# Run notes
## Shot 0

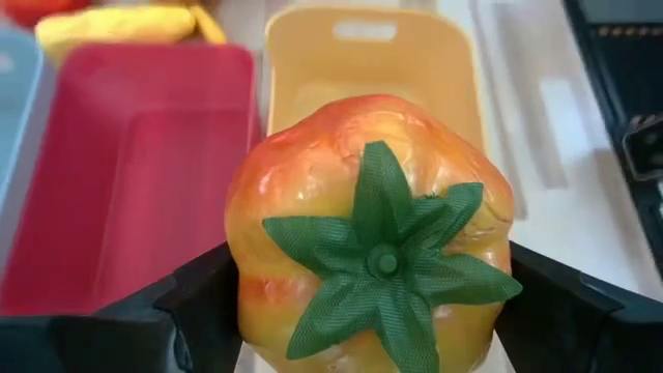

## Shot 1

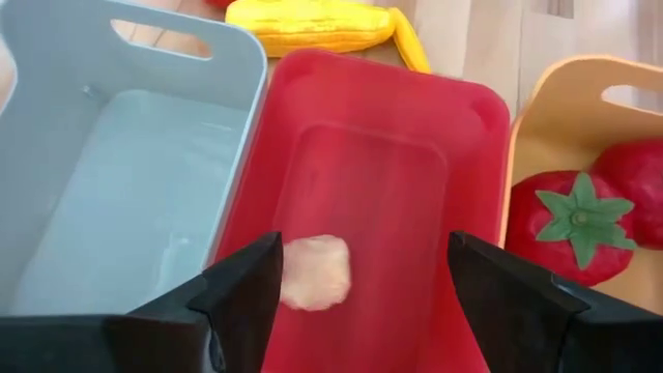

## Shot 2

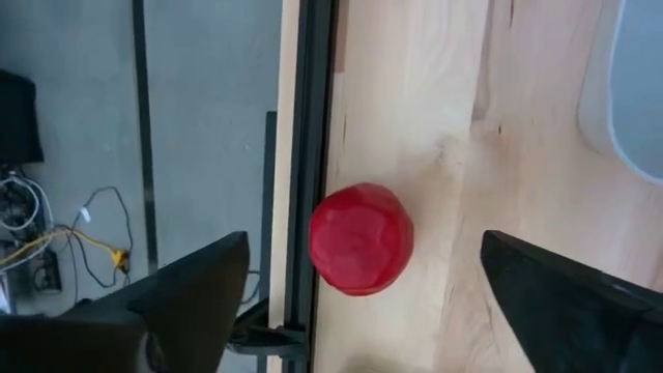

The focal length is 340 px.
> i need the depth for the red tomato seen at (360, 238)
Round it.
Approximately 0.18 m.
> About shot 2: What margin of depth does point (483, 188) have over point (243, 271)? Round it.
Approximately 0.10 m.
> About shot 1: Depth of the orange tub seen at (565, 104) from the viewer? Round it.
Approximately 0.20 m.
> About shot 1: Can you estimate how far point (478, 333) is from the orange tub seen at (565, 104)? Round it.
Approximately 0.17 m.
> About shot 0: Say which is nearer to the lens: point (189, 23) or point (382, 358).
Point (382, 358).
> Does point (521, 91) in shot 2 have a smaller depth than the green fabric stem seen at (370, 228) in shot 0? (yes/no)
No.
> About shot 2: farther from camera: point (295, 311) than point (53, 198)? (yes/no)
No.
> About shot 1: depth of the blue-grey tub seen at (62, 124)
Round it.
Approximately 0.21 m.
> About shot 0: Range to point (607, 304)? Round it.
Approximately 0.06 m.
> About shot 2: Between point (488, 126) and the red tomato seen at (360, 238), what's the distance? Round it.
Approximately 0.10 m.
